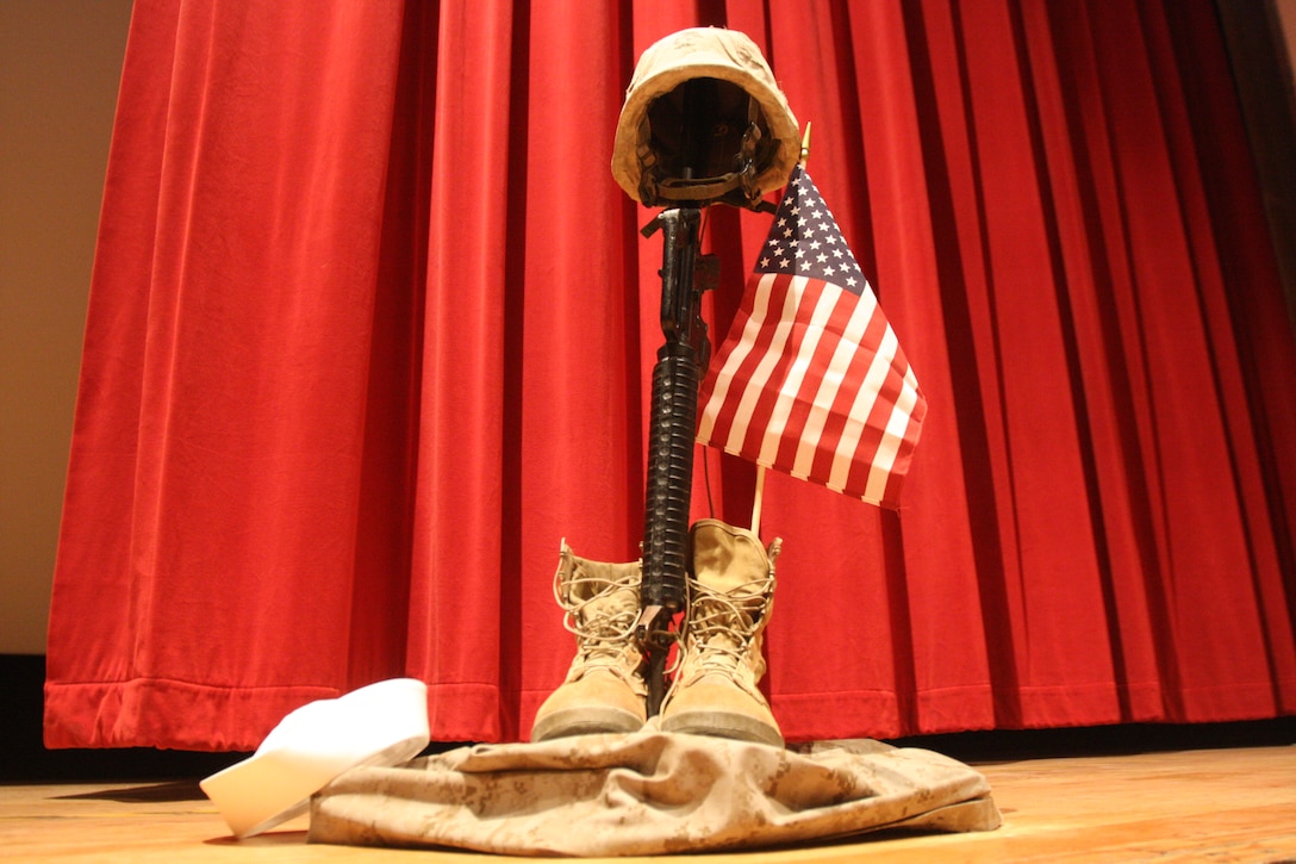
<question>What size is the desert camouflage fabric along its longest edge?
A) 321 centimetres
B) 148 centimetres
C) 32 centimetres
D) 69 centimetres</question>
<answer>D</answer>
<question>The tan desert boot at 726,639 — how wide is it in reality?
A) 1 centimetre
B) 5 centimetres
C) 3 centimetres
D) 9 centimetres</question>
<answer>D</answer>
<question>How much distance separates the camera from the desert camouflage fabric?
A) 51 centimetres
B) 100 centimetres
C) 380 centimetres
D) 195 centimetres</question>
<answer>B</answer>
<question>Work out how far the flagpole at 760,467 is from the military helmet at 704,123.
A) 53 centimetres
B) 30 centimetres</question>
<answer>A</answer>
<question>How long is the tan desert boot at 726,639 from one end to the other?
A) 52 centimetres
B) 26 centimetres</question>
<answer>B</answer>
